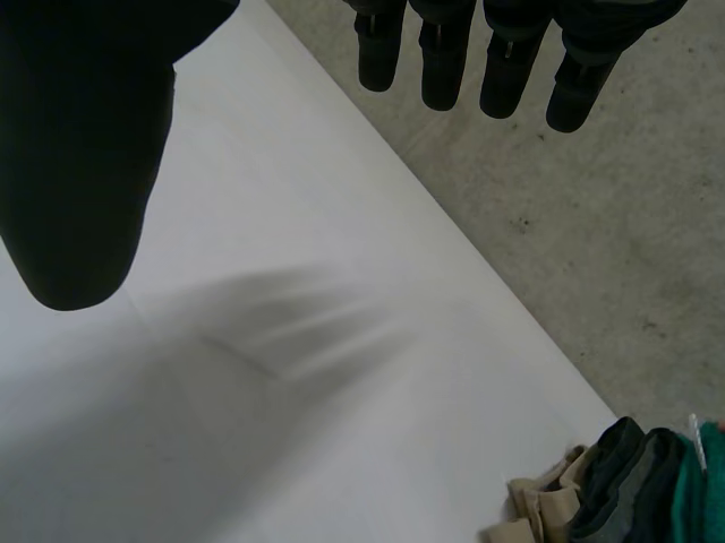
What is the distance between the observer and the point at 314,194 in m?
0.387

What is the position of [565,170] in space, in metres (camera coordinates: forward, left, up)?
(0.592, -0.276, 0.130)

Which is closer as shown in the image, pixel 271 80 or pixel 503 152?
pixel 271 80

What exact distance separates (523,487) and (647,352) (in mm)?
384

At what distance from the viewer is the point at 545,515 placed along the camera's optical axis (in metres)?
0.238

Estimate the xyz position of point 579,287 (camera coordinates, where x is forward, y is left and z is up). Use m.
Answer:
(0.597, -0.297, -0.027)

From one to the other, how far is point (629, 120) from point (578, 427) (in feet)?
1.238

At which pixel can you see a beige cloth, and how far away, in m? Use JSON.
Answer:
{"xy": [544, 505], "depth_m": 0.241}

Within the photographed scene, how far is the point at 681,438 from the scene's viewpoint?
29.2cm

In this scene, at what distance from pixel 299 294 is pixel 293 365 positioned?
2.21 inches

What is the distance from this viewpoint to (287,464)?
0.192 m

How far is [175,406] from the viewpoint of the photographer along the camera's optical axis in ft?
0.578

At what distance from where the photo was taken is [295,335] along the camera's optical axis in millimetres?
251

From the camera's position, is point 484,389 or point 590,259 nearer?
point 484,389

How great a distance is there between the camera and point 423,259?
1.527 ft

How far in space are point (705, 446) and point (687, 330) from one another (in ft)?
1.075

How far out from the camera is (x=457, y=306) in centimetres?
44.6

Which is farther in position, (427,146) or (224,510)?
(427,146)
